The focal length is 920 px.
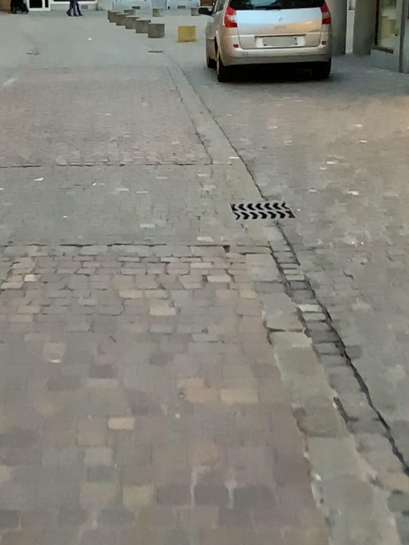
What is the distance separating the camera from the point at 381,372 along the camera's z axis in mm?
3216

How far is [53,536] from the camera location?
2266 mm

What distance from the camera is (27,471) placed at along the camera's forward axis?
8.35 ft

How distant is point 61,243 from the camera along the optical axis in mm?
4525

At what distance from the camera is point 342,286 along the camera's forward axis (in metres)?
4.00

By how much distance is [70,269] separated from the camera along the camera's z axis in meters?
4.19

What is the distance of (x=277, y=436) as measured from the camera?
2.77 metres

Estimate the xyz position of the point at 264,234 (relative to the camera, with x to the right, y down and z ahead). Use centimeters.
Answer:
(30, -19, 465)

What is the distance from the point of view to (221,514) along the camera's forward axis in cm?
237

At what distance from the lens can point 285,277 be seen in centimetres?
409

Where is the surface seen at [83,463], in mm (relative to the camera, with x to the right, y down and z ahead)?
(-335, 524, 2595)

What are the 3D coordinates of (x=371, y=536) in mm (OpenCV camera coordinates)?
(401, 630, 2298)
